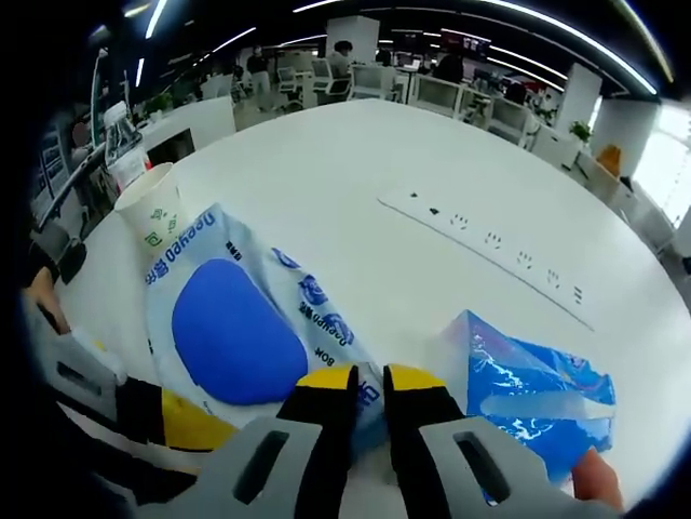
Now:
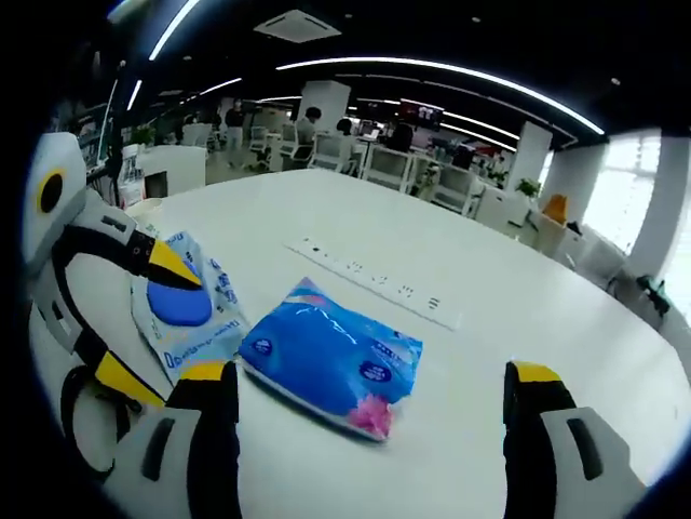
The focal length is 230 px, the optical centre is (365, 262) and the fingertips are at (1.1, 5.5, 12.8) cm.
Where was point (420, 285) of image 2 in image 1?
[561, 269]
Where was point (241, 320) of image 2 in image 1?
[375, 381]
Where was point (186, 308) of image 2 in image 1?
[258, 364]
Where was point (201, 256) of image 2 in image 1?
[256, 247]
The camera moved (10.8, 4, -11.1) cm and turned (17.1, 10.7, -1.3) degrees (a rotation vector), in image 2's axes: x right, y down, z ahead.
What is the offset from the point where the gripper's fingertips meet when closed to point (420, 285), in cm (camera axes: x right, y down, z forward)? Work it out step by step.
In image 1: (561, 269)
Lens distortion: too large to triangulate
Depth by eye ≈ 33.8 cm
Right of the camera ≈ 8.4 cm
Down from the camera ≈ 3.5 cm
Offset = (right, down, depth) - fingertips = (8.4, 3.5, 33.8) - (1.1, 5.5, 12.8) = (7.3, -2.0, 21.0) cm
If I closed now, would that point be between the fingertips? no
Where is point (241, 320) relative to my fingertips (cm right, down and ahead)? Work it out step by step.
In image 1: (375, 381)
Lens distortion: significant, but it mostly cancels in the depth
Without the rotation = (375, 381) rotated by (-17.1, -10.7, 1.3) degrees = (324, 490)
Shift in y = 490 - 320 = 170 px
Pixels from centre = 490 - 262 = 228 px
Depth = (focal length × move down - pixels from centre × move ahead) / shift = (230 × 4 - 228 × (-11.1)) / 170 = (920 - (-2530.8)) / 170 = 3450.8 / 170 = 20.3 cm
Right of the camera ≈ -12.6 cm
Down from the camera ≈ 5.9 cm
Offset = (right, down, depth) - fingertips = (-12.6, 5.9, 20.3) - (1.1, 5.5, 12.8) = (-13.7, 0.4, 7.5) cm
If I closed now, would that point be between the fingertips? no
